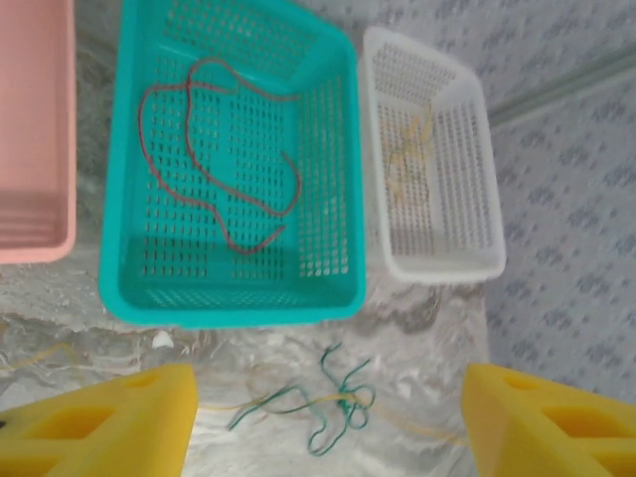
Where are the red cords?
In the teal basket
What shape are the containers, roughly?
Rectangular with rounded corners
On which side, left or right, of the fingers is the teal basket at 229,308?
Left
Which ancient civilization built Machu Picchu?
The Inca
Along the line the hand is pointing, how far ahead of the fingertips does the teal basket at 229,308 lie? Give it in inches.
8.6 in
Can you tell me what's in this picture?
A top-down view of plastic baskets and colored cords on a marbled surface, with a gripper's yellow fingers at the bottom edge.
